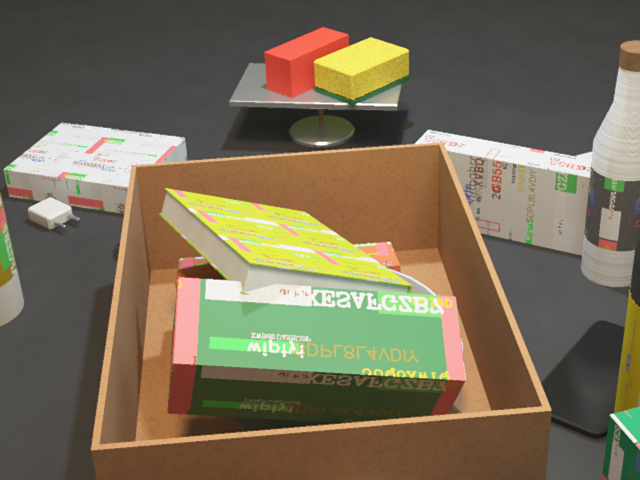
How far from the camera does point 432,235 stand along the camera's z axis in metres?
1.11

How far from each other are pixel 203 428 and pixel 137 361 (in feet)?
0.29

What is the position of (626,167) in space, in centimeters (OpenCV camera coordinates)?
(27.4, -6.5, 98.4)

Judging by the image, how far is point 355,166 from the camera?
1061 millimetres

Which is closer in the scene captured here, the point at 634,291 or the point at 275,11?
the point at 634,291

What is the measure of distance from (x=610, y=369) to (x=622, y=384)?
0.12 meters

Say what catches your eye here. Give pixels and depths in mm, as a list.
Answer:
- phone [587, 381]: 919 mm
- box [521, 190]: 1095 mm

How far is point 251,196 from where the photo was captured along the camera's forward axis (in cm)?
106.9

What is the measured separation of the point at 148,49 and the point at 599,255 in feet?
2.75

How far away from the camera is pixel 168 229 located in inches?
42.54

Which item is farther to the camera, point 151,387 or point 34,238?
point 34,238

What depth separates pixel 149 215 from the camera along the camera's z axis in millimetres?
1071

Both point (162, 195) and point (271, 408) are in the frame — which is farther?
point (162, 195)

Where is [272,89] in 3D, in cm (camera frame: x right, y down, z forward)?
(-5.6, -17.9, 130.6)

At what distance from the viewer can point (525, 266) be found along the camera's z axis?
1.09m

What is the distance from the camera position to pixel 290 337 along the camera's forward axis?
30.10 inches

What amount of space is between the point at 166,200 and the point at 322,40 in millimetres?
442

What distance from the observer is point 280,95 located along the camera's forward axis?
51.07 inches
